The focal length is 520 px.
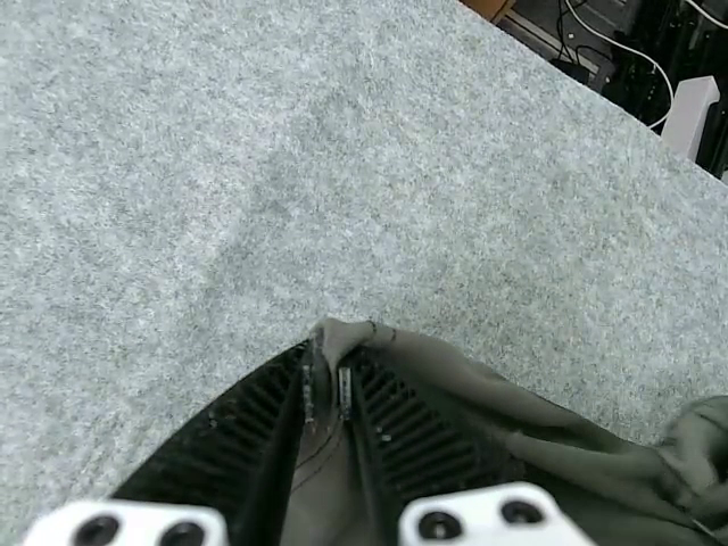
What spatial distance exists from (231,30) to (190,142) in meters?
0.077

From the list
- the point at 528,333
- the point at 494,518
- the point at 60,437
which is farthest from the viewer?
the point at 528,333

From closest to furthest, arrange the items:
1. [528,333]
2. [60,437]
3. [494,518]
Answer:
[494,518] < [60,437] < [528,333]

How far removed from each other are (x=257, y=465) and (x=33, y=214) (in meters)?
0.237

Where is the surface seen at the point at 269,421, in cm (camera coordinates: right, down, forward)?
(-1.6, 3.1, 10.2)

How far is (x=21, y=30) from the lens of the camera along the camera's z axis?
0.925ft

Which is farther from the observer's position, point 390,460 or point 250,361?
point 250,361

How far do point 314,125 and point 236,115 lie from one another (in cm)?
4.7

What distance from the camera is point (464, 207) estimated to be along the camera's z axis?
321 mm

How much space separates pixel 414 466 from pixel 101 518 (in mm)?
48

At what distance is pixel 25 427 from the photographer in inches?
9.67

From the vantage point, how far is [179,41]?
301mm

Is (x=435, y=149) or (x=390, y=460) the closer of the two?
(x=390, y=460)

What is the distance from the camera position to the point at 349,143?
1.046ft

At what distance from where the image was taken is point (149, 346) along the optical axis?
263 millimetres

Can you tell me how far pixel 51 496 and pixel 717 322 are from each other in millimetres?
406

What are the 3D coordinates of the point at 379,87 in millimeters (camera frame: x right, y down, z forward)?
(18, -113, 329)

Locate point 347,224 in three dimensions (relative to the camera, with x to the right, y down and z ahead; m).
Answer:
(-0.002, -0.025, 0.309)

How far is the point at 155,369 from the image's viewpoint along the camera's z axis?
0.262 m

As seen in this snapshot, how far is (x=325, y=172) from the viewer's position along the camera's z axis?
31.2 centimetres

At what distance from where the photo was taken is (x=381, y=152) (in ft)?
1.056

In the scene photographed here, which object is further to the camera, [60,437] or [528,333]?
[528,333]

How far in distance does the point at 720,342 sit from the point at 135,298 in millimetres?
368
